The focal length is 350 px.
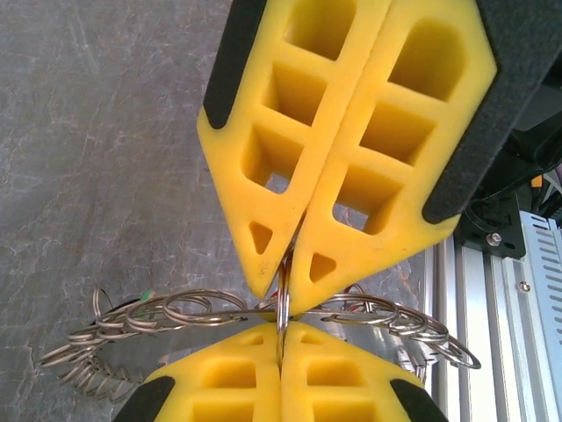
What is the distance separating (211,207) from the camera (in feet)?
1.10

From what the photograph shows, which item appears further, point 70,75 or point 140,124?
point 70,75

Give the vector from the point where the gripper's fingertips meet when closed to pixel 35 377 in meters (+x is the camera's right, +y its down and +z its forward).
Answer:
(-0.167, 0.079, 0.142)

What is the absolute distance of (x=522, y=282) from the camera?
32.9 cm

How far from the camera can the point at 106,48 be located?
1.479ft

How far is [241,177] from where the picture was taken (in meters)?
0.07

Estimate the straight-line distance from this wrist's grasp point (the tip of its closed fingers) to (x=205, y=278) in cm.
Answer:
21.0

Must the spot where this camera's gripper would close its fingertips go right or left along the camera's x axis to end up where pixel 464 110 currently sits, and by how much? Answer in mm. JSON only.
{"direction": "right", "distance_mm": 30}

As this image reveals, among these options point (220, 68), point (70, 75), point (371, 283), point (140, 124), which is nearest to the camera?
point (220, 68)

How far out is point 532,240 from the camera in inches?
14.31

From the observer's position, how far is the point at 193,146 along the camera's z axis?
0.38 m

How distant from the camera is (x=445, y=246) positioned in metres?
0.35

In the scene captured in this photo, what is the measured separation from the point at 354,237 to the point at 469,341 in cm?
29.4

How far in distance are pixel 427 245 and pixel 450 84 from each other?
28 mm

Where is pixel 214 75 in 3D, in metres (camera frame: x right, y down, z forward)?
(-0.011, -0.025, 0.064)

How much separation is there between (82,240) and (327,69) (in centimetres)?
29.9

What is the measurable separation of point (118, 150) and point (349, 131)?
0.35m

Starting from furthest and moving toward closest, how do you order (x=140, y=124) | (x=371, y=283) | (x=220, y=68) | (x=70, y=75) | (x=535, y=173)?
(x=70, y=75) > (x=140, y=124) > (x=535, y=173) > (x=371, y=283) > (x=220, y=68)

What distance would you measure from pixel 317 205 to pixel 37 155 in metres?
0.37

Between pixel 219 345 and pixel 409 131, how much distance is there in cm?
6.0

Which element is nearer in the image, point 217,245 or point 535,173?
point 217,245

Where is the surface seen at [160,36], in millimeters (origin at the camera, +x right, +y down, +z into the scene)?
(-164, -247, 484)

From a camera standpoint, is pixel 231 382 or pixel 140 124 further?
pixel 140 124

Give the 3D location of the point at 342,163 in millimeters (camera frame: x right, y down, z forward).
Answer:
(12, -9, 62)

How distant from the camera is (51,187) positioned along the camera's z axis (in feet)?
1.05

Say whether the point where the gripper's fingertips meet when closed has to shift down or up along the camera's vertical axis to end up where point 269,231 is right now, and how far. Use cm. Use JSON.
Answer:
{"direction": "up", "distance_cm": 3.1}

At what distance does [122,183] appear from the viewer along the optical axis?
335 mm
